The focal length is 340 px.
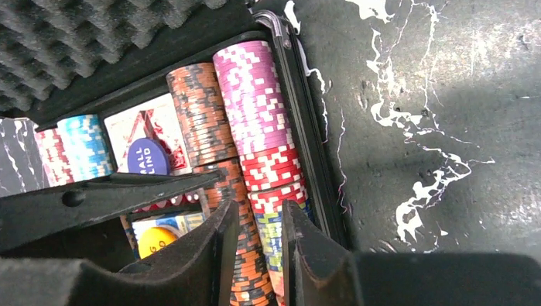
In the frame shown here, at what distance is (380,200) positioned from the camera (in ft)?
0.742

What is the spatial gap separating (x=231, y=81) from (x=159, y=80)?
0.072m

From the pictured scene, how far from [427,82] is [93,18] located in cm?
20.8

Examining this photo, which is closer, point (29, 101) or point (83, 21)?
point (83, 21)

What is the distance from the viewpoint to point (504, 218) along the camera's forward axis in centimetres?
19.3

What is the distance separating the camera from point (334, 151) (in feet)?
0.775

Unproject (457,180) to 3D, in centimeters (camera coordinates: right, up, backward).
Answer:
(11.4, -1.7, -20.2)

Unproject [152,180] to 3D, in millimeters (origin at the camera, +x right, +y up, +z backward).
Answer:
(-73, -17, -208)

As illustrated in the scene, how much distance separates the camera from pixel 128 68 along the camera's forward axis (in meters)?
0.259

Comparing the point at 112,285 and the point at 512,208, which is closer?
the point at 112,285

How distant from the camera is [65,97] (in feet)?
0.991

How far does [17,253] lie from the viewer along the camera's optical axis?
0.140m

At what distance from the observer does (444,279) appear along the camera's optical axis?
32mm

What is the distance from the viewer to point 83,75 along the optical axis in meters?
0.279

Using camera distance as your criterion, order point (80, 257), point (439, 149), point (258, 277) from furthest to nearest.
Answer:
point (258, 277), point (439, 149), point (80, 257)

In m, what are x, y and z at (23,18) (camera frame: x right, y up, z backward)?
(-0.146, 0.079, -0.202)

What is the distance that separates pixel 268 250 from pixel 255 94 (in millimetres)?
101

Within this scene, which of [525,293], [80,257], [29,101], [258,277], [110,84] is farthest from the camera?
[29,101]

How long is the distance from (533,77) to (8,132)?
21.70 inches

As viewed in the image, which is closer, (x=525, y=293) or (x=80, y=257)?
(x=525, y=293)

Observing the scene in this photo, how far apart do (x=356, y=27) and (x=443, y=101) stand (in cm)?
7.1

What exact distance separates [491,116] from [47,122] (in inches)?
14.35

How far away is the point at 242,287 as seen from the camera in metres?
0.236
